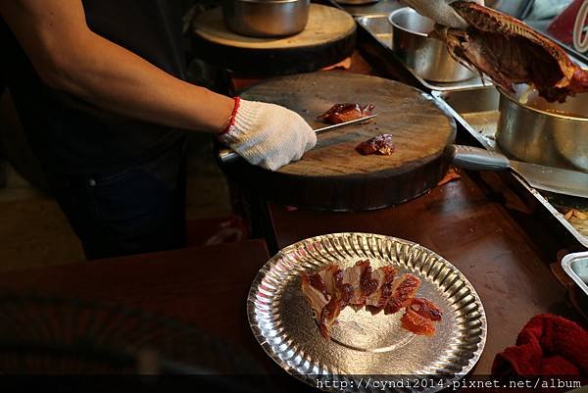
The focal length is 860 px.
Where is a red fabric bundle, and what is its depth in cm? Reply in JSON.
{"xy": [546, 350], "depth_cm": 93.7}
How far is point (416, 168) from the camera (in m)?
1.185
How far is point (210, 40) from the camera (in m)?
1.631
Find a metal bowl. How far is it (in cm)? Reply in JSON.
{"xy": [423, 48], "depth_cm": 152.7}
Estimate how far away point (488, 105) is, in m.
1.479
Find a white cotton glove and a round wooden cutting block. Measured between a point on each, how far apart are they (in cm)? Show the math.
White cotton glove: pixel (268, 134), depth ≈ 116.9 cm
Round wooden cutting block: pixel (337, 146), depth ≈ 124.6 cm
Gap in the image plane ≈ 10.0 cm
Depth gap = 124.6 − 116.9 = 7.7 cm
Total distance = √(gap in the image plane² + depth gap²) = √(10.0² + 7.7²) = 12.6 cm
